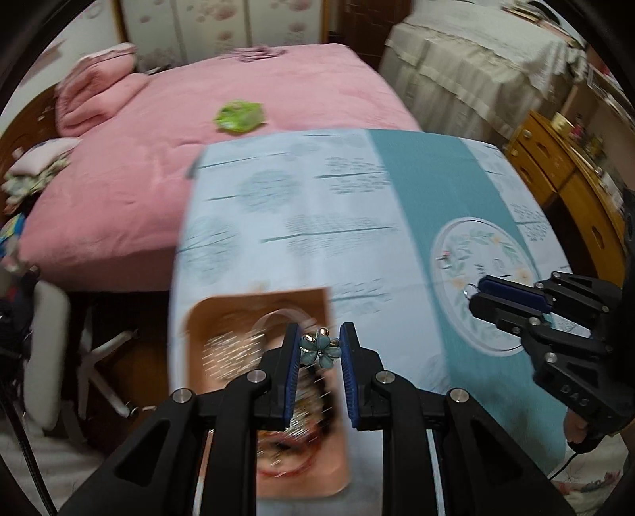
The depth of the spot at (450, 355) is 22 cm.
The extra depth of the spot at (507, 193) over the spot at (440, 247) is 6 cm.
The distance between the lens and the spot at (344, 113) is 65 cm.
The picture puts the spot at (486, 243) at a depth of 29 cm.
